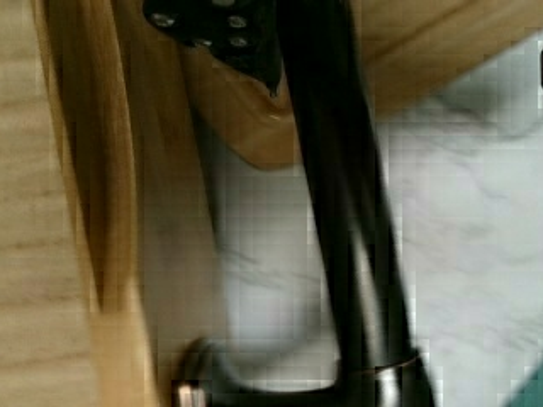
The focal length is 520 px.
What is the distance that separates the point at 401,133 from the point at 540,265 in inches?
3.29

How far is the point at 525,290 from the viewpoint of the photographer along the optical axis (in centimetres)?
22.2

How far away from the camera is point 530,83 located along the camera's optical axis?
222 millimetres

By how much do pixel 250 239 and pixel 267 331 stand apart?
4.1 cm

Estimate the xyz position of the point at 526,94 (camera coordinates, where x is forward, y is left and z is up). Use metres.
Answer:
(0.222, -0.111, 0.048)

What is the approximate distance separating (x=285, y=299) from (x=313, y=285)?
1.3cm

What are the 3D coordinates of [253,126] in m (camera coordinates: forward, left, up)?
(0.214, 0.007, 0.032)

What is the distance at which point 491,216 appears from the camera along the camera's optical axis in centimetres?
22.3

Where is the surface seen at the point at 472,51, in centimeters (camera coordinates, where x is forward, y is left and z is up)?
(21.5, -8.5, 6.4)

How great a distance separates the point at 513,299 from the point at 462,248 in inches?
1.22

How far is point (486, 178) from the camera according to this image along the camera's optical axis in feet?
0.732

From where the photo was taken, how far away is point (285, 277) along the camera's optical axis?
23.1 cm

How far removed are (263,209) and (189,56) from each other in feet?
0.233

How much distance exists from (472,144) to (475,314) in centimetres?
7.4

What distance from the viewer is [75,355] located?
22.7cm

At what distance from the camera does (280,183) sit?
0.231m

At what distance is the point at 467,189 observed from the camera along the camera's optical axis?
0.224 meters

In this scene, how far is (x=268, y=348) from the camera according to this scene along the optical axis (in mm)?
231
